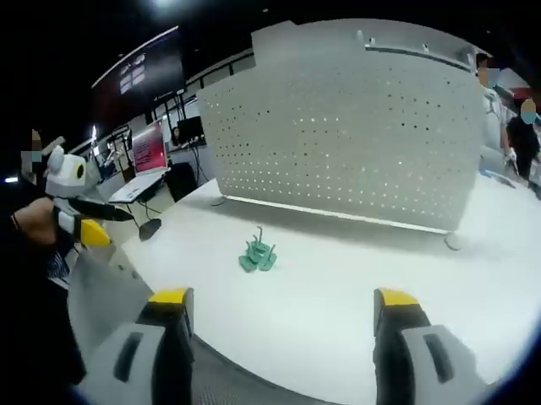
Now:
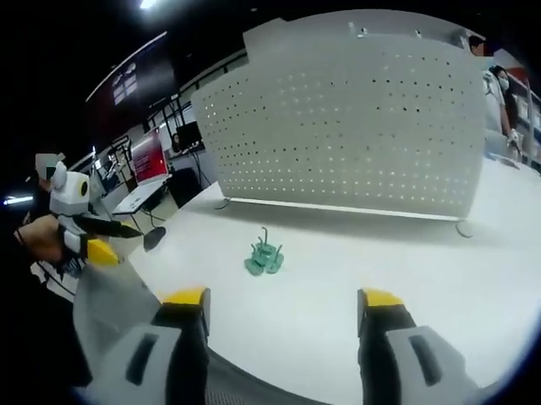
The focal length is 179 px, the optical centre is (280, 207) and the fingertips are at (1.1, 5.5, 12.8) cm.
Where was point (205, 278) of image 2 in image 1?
[198, 272]
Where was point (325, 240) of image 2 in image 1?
[318, 243]
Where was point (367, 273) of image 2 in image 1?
[357, 277]
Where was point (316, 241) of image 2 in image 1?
[309, 244]
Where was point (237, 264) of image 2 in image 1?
[231, 260]
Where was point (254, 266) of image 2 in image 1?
[248, 263]
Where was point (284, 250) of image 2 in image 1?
[277, 250]
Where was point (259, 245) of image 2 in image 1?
[253, 243]
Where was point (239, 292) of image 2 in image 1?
[232, 287]
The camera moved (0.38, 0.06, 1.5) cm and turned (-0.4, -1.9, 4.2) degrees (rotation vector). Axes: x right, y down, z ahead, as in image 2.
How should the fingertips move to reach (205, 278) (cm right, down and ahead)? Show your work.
Match in image 1: (198, 272)
Lens distortion: too large to triangulate
Depth by eye ≈ 31.7 cm
Right of the camera ≈ -15.1 cm
Down from the camera ≈ 14.4 cm
From the fingertips = (right, down, depth) − fingertips = (-15.1, 14.4, 31.7) − (1.1, 5.5, 12.8) = (-16.2, 8.9, 18.9) cm
Would the fingertips close on that exact spot? no
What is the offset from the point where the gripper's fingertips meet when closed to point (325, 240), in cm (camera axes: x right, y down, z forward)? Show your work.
Match in image 1: (318, 243)
Lens distortion: small
With the camera's turn undone = (318, 243) rotated by (0.4, 1.9, -4.2) degrees = (327, 239)
Disparity in x = 327 − 325 = 2 px, too small to triangulate
Depth by eye ≈ 34.4 cm
Right of the camera ≈ 8.9 cm
Down from the camera ≈ 6.5 cm
From the fingertips = (right, down, depth) − fingertips = (8.9, 6.5, 34.4) − (1.1, 5.5, 12.8) = (7.8, 1.0, 21.6) cm
Would the fingertips close on that exact spot? no
